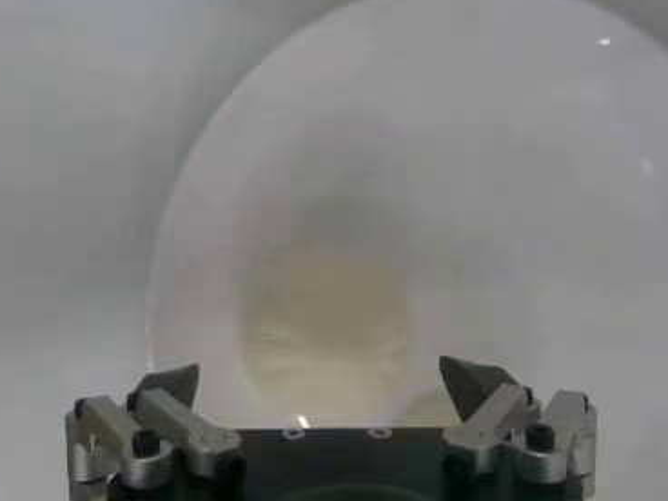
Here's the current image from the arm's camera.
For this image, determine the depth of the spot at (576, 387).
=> About 32.5cm.
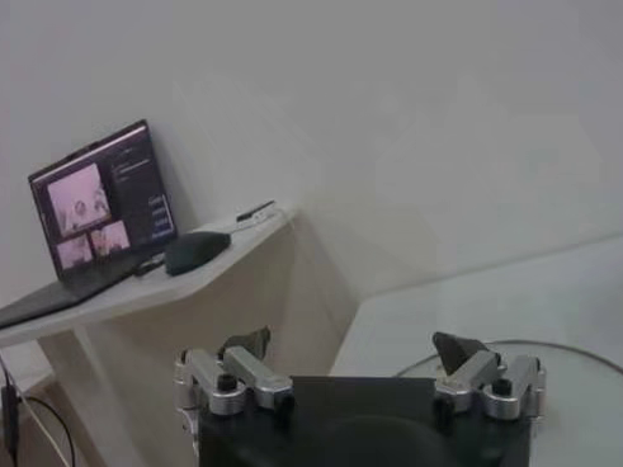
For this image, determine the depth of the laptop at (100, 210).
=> About 90.1cm.
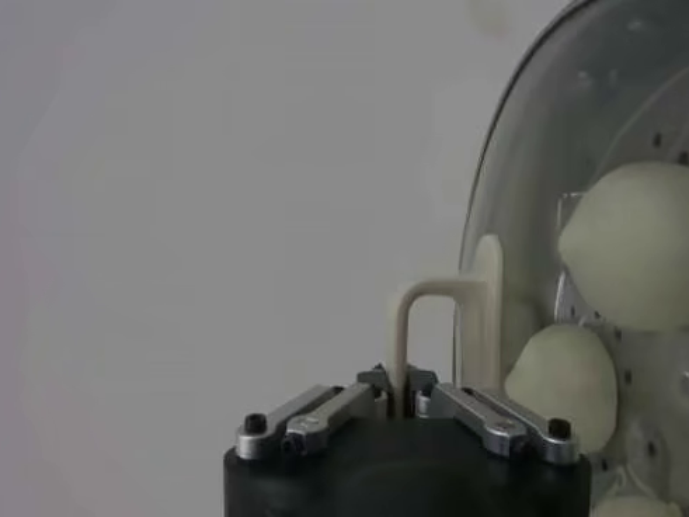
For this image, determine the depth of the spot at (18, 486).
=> About 52.9cm.
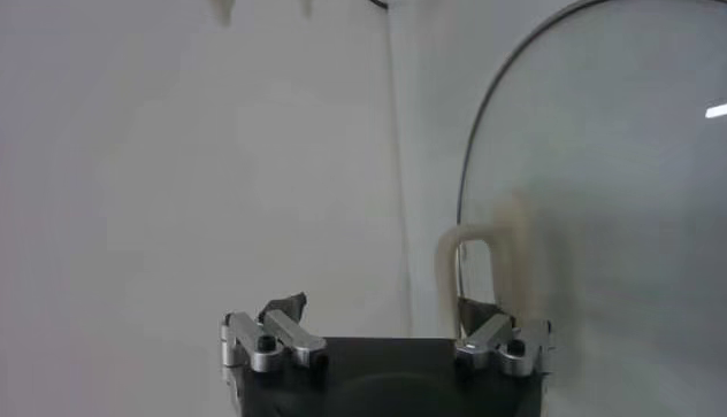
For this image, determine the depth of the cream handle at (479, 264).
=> About 30.5cm.
